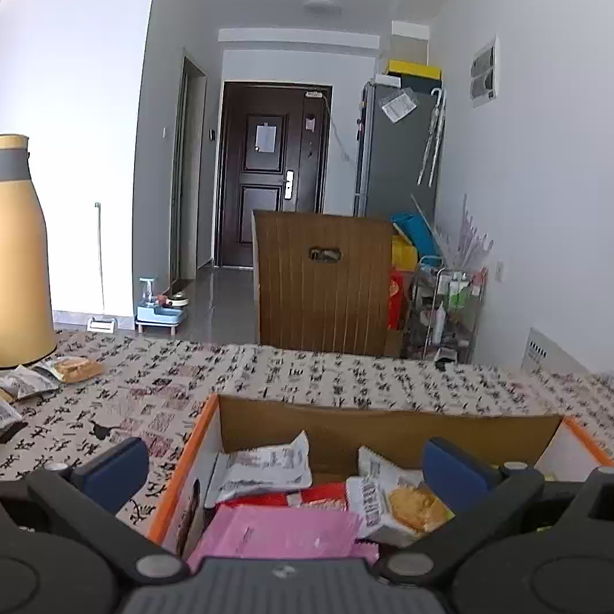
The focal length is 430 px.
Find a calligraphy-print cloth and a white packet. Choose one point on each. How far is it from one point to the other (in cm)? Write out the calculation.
Calligraphy-print cloth: at (352, 379), depth ≈ 55.6 cm
White packet: at (263, 465), depth ≈ 31.3 cm
Difference in the image plane ≈ 11.1 cm
Depth difference = 55.6 − 31.3 = 24.3 cm
Straight-line distance = √(difference in the image plane² + depth difference²) = √(11.1² + 24.3²) = 26.7 cm
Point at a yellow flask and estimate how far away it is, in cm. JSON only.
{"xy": [4, 254], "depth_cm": 45.4}
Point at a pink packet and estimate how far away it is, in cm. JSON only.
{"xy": [277, 531], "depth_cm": 21.9}
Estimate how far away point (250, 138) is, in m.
4.31
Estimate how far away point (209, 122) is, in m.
3.88
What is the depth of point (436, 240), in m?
2.28
